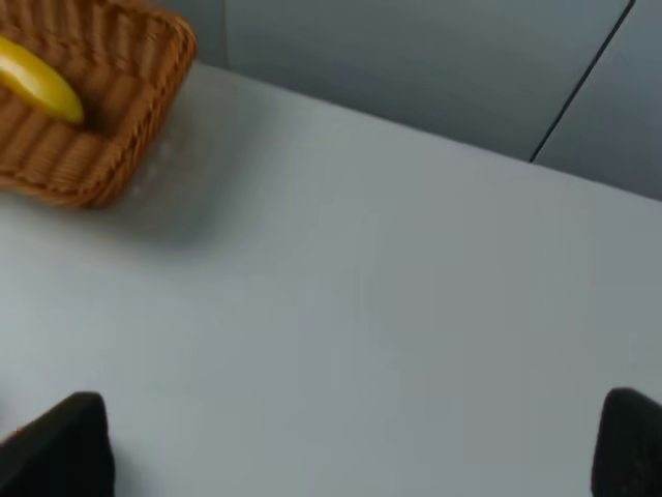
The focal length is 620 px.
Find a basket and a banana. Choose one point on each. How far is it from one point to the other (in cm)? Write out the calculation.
Basket: at (125, 54), depth ~ 58.1 cm
Banana: at (26, 75), depth ~ 52.4 cm
Gap in the image plane ~ 7.3 cm
Depth gap = 58.1 - 52.4 = 5.7 cm
Straight-line distance = sqrt(gap in the image plane**2 + depth gap**2) = sqrt(7.3**2 + 5.7**2) = 9.3 cm
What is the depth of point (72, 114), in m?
0.530
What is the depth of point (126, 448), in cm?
45.3
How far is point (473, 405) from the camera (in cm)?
48.6
